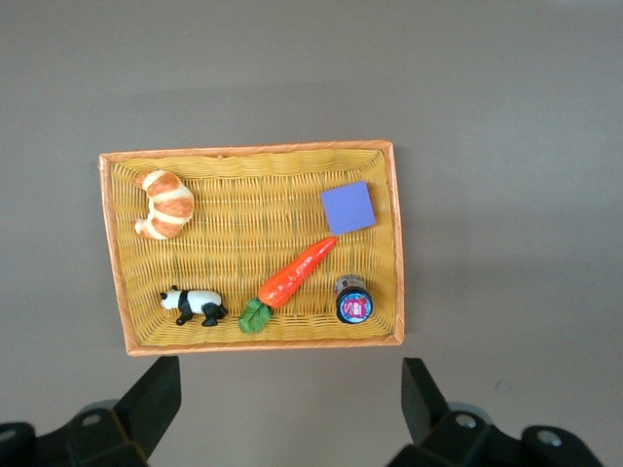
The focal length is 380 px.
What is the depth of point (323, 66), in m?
0.55
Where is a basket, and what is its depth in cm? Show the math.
Position in the image: (258, 214)
Endpoints: (110, 255), (401, 241)
Size in the image = √((401 - 110)² + (255 - 241)²) = 291 px
Real size ≈ 39.6 cm
Distance = focal length × real size / size in the image = 380 × 39.6 / 291 = 51.7 cm
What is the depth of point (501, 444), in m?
0.10
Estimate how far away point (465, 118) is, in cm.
55.6
